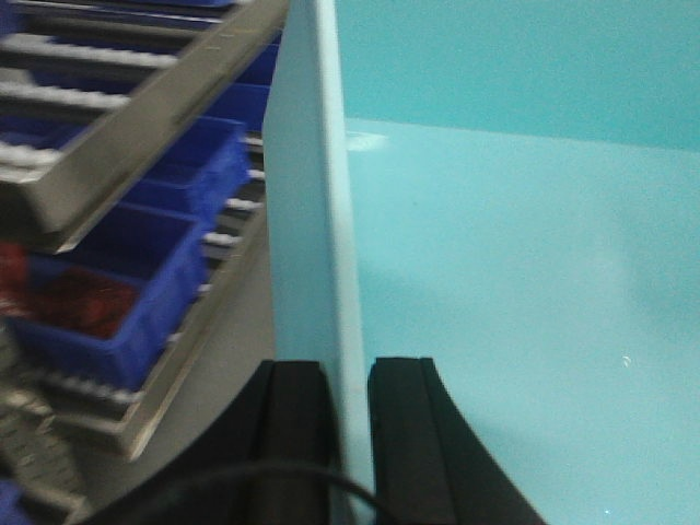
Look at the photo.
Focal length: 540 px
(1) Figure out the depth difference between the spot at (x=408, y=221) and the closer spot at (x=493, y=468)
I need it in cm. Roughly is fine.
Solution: approx. 16 cm
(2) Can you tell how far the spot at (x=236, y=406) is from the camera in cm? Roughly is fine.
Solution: approx. 10 cm
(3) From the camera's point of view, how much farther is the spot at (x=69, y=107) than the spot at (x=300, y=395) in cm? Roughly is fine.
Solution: approx. 60 cm
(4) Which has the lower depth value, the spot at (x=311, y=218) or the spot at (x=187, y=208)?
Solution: the spot at (x=311, y=218)
